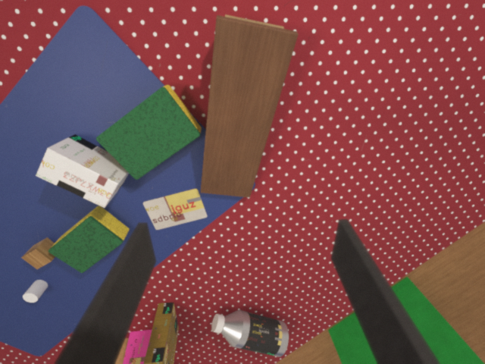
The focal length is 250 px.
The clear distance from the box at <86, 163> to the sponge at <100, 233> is 45 mm.
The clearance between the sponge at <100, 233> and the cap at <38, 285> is 97 mm.
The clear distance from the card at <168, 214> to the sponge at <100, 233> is 38 mm.
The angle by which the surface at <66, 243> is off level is 0 degrees.
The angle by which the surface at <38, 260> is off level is 0 degrees.
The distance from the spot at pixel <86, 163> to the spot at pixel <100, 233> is 116 mm.
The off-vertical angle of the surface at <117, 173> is 0 degrees.
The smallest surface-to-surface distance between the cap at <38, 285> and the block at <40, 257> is 56 mm.
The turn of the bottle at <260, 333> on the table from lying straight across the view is 27 degrees.
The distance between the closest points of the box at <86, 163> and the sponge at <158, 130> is 5 mm.
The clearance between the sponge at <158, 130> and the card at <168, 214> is 49 mm.
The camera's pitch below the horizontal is 64 degrees.
